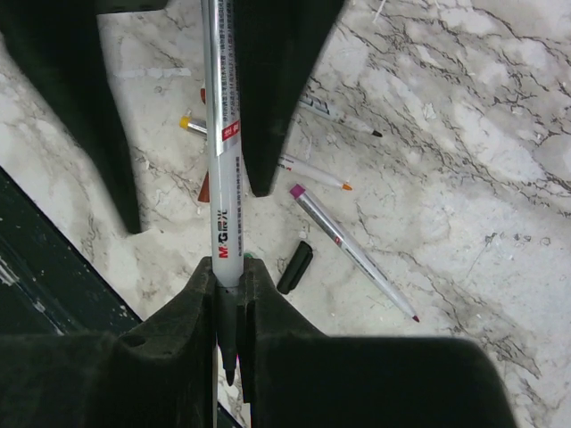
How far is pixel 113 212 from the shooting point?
30.6 cm

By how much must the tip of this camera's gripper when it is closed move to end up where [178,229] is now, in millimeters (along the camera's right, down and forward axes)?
(-65, -7, 155)

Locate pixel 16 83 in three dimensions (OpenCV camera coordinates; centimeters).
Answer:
(-22.1, -10.8, 29.7)

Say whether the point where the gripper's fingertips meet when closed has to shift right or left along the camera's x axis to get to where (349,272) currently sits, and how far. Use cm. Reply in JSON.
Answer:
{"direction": "right", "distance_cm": 6.7}

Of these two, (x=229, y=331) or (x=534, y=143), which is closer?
(x=229, y=331)

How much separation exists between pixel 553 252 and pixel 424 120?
12.8 centimetres

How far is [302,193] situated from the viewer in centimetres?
28.2

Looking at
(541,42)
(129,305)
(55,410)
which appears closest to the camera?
(55,410)

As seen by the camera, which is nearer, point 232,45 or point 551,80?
point 232,45

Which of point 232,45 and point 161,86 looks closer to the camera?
point 232,45

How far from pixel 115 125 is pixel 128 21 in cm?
23.3

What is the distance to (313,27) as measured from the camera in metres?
0.11

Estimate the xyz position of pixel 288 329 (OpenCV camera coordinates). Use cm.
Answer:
(0.1, 2.4, 8.0)

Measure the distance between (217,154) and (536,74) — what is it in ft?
0.82

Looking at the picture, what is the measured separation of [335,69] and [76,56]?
0.721ft

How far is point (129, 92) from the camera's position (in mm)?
291

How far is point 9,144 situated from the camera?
0.31 metres

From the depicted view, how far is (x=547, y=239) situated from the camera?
0.922 feet

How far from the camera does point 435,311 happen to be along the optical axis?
29.5 cm

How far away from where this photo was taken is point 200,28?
0.918 feet

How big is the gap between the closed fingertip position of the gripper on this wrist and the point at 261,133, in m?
0.05

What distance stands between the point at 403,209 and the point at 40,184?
293mm

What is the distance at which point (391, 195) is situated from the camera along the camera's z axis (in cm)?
28.5

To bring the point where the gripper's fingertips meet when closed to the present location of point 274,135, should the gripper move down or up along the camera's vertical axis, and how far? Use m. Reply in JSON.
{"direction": "up", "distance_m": 0.047}

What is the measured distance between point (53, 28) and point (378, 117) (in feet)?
0.77

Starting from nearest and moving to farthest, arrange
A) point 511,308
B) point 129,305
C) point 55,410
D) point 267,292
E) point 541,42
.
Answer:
point 55,410 → point 267,292 → point 541,42 → point 511,308 → point 129,305

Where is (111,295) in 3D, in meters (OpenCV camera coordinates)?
(-0.149, 0.070, 0.317)
